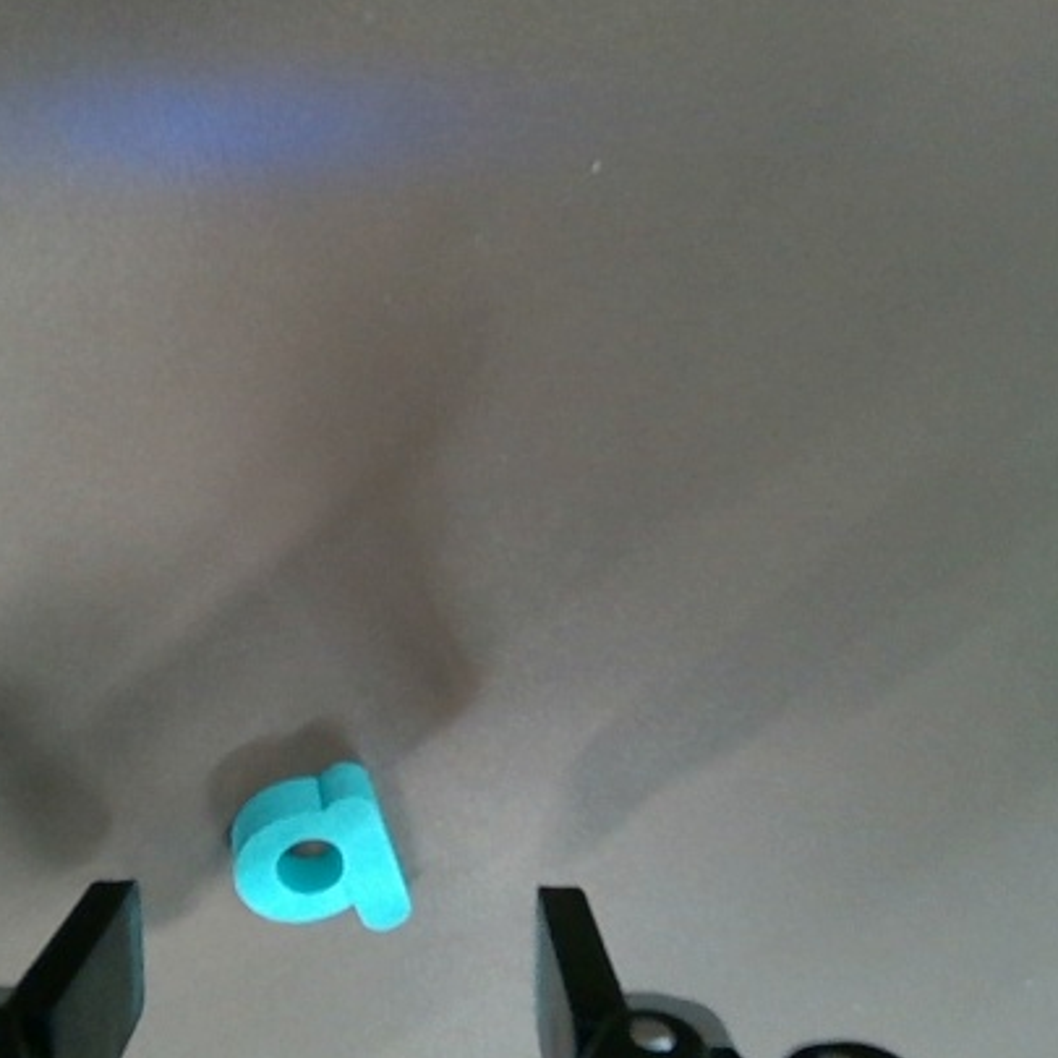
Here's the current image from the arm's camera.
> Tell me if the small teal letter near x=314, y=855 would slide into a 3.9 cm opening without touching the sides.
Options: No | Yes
Yes
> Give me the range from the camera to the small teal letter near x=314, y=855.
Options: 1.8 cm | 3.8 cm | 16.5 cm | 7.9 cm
16.5 cm
